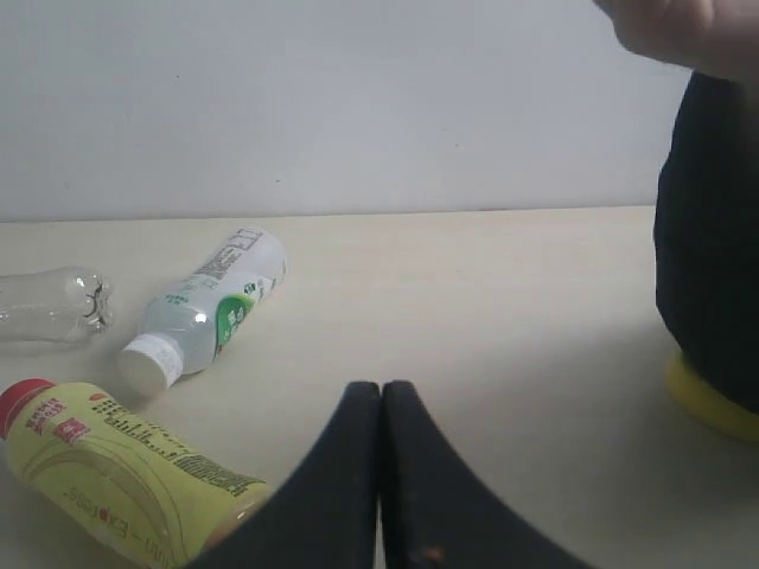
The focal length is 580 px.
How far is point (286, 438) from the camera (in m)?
0.390
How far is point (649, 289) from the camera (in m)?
0.543
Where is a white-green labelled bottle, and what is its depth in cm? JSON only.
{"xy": [208, 308], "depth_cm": 43.7}
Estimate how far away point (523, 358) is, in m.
0.458
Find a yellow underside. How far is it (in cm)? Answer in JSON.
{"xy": [714, 404], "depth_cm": 38.4}
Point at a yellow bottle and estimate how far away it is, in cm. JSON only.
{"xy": [106, 480], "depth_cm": 29.3}
